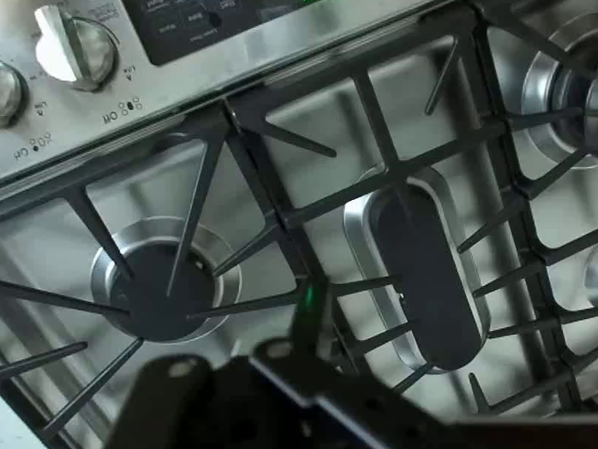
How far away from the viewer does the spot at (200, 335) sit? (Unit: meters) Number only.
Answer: 0.54
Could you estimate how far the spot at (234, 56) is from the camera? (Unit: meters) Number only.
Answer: 0.43
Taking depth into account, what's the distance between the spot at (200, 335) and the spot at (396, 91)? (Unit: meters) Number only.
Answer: 0.29
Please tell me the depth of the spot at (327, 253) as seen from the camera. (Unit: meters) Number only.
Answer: 0.52
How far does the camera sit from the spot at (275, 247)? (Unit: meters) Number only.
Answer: 0.52
